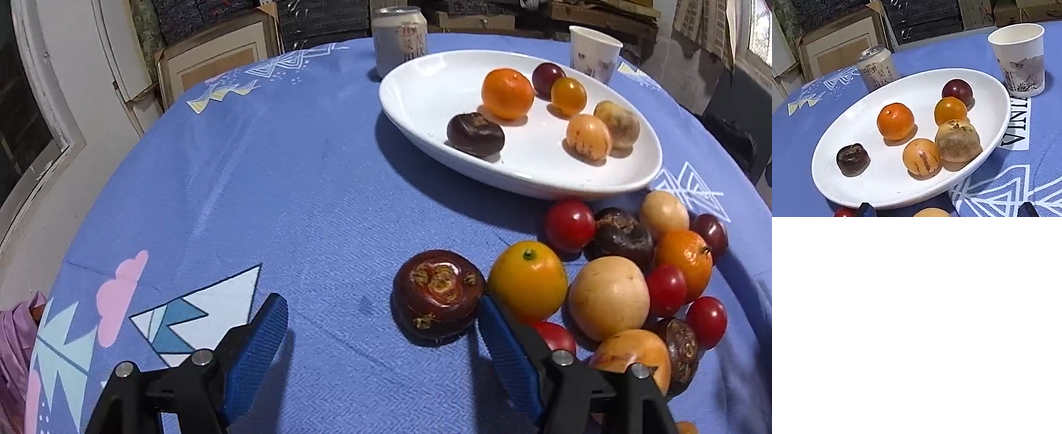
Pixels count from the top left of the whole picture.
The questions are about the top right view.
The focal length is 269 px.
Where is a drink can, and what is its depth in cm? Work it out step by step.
Position in the image: (878, 69)
Endpoints: (860, 74), (892, 59)
Apparent span = sqrt((892 - 860)**2 + (74 - 59)**2) = 35 px
Real span ~ 5.8 cm
Depth = focal length * real span / apparent span = 269 * 5.8 / 35 = 44.6 cm
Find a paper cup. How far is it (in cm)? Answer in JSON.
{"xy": [1019, 66], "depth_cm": 31.1}
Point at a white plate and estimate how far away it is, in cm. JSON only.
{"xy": [842, 186], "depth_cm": 29.0}
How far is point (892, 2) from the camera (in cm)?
127.9
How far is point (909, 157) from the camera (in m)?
0.265
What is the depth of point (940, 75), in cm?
39.8
